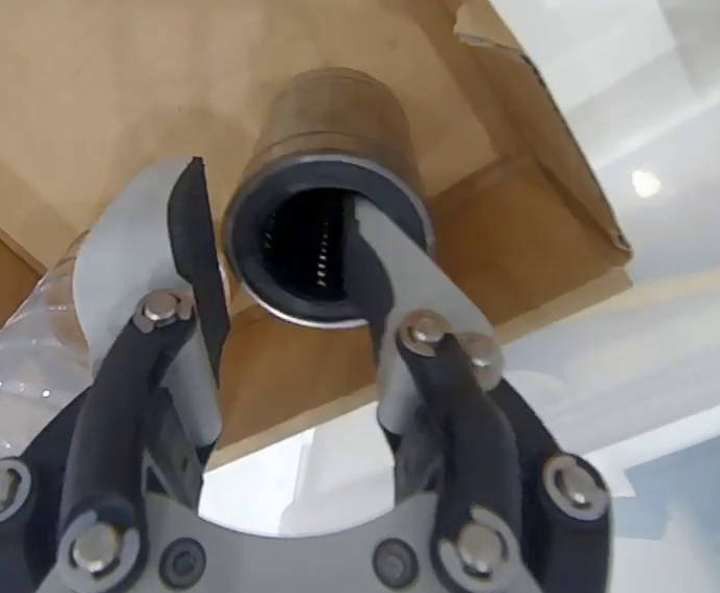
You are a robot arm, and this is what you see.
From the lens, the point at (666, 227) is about 19.5 centimetres away.
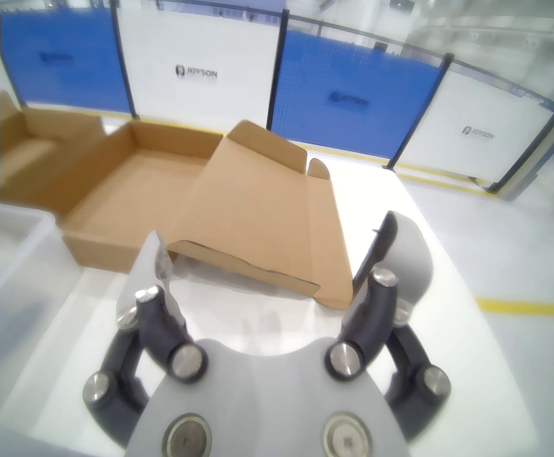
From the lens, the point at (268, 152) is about 46.5 centimetres away.
